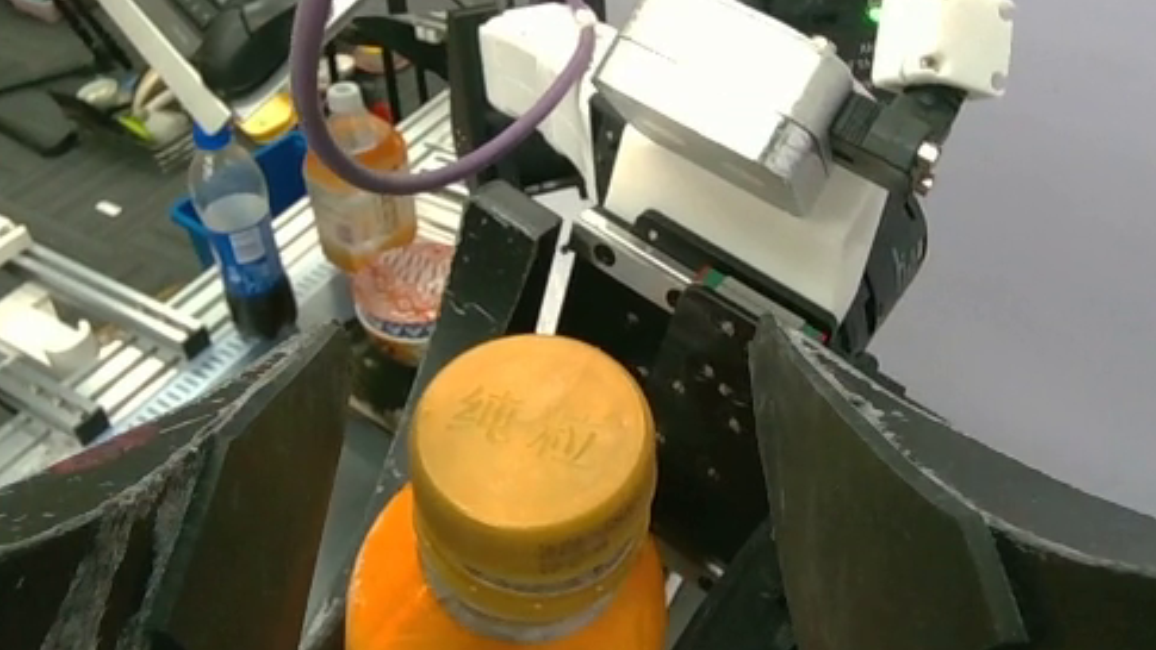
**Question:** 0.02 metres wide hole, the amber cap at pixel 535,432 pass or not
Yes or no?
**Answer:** no

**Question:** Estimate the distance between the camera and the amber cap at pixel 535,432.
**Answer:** ~0.147 metres

